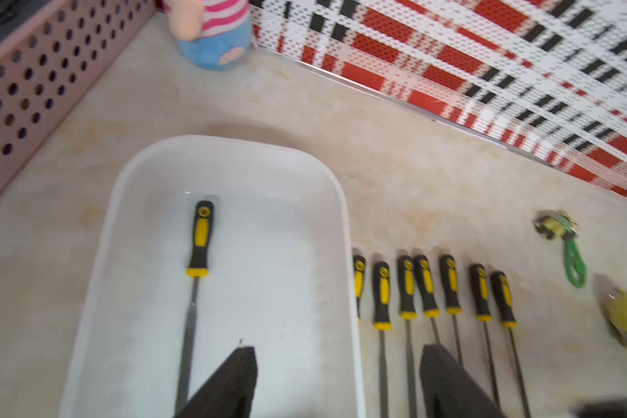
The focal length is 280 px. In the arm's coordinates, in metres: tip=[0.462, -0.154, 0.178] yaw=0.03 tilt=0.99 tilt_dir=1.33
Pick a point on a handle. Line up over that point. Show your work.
Handle: pixel (203, 210)
Going straight down, the gripper lands at: (266, 355)
Gap right in the image ≈ -0.069 m
Gap up in the image ≈ 0.108 m
Image right, in the arm's axes = (cos(yaw), sin(yaw)) = (cos(0.03), sin(0.03)) = (1.000, 0.030)
Image up, in the arm's axes = (-sin(yaw), cos(yaw)) = (-0.030, 1.000)
Move = gap right * image right + gap up * image up = -0.069 * (1.000, 0.030) + 0.108 * (-0.030, 1.000) = (-0.072, 0.106) m
Goal = tip + move = (0.462, -0.154) + (-0.072, 0.106) = (0.390, -0.048) m
Distance to move = sqrt((-0.072)^2 + 0.106^2) = 0.128 m
Already lined up (within 0.02 m)? 0.128 >= 0.02, so no
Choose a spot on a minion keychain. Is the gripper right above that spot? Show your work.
Minion keychain: pixel (554, 225)
Going straight down, the gripper lands at: (266, 355)
Gap right in the image ≈ 0.396 m
Gap up in the image ≈ 0.156 m
Image right, in the arm's axes = (cos(yaw), sin(yaw)) = (cos(0.03), sin(0.03)) = (1.000, 0.030)
Image up, in the arm's axes = (-sin(yaw), cos(yaw)) = (-0.030, 1.000)
Move = gap right * image right + gap up * image up = 0.396 * (1.000, 0.030) + 0.156 * (-0.030, 1.000) = (0.391, 0.168) m
Goal = tip + move = (0.462, -0.154) + (0.391, 0.168) = (0.853, 0.014) m
Distance to move = sqrt(0.391^2 + 0.168^2) = 0.426 m
Lined up (within 0.02 m)? 0.426 >= 0.02, so no
